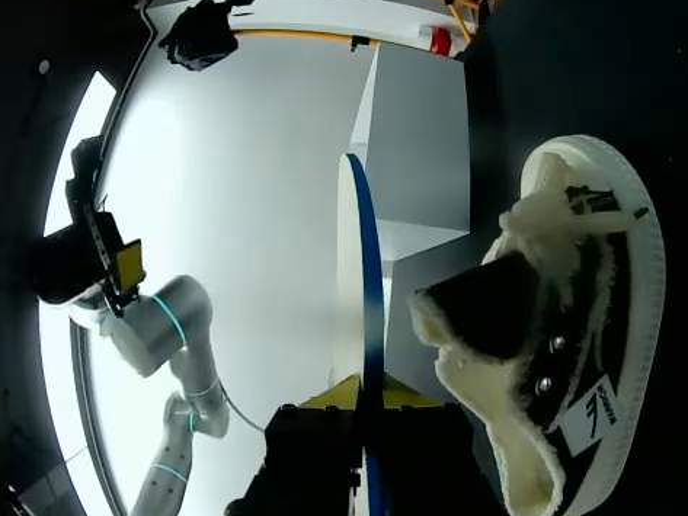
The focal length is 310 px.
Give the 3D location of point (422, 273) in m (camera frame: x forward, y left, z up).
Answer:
(0.536, -0.140, -0.028)

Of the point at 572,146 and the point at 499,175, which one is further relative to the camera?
the point at 499,175

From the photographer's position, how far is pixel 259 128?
5.555ft

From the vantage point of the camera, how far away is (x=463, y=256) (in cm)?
38.1

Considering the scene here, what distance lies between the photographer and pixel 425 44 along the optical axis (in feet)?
6.055

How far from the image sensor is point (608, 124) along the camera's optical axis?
141mm

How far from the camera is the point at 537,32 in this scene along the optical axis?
0.680 feet

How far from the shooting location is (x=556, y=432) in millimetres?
98

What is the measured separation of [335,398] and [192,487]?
2259mm

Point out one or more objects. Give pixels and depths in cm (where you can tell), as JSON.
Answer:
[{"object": "insole", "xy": [367, 288]}, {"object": "shoe", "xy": [568, 345], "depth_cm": 10.3}]

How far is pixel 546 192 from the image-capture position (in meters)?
0.127

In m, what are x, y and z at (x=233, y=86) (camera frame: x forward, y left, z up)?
(1.711, 0.752, 1.128)

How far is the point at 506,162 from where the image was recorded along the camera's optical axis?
0.940 feet

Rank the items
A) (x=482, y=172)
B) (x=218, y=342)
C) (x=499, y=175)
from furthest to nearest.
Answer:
1. (x=218, y=342)
2. (x=482, y=172)
3. (x=499, y=175)

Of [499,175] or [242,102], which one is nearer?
[499,175]

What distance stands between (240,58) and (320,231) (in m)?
1.400

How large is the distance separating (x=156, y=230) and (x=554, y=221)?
1.922 m
